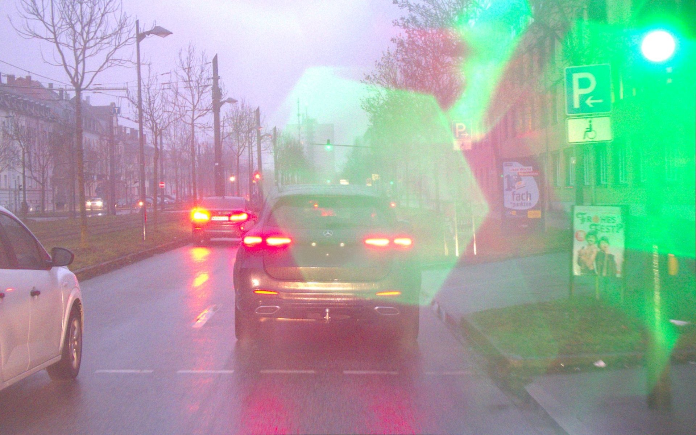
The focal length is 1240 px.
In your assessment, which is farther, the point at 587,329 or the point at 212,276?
the point at 587,329

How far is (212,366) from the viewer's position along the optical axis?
1131 cm

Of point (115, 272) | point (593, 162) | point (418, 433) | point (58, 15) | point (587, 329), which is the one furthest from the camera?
point (58, 15)

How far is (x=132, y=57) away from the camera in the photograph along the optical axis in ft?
100

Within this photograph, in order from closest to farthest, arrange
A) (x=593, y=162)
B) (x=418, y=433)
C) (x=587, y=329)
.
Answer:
(x=418, y=433) < (x=587, y=329) < (x=593, y=162)

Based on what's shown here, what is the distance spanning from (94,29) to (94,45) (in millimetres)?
388

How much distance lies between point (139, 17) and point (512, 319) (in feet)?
61.4

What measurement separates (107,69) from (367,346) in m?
20.3

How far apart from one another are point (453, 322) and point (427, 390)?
26.7 inches

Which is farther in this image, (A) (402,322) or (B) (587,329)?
(B) (587,329)

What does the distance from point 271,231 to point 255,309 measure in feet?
2.40

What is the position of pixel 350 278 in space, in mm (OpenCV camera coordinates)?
(45, 607, 11493)

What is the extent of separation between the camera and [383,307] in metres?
11.5

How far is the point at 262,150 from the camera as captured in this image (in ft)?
37.8

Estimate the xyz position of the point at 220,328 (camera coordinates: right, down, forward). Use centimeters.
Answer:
(-116, 106, 1146)

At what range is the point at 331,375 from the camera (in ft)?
37.5

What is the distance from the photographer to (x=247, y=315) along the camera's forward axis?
11.5 meters

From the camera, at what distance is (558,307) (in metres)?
15.1

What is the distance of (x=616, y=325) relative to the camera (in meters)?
12.7

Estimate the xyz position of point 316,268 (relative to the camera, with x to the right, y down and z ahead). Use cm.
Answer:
(-27, 51, 1152)

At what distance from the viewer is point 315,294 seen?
11554mm

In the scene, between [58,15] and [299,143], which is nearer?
[299,143]

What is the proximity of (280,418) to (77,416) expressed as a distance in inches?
116
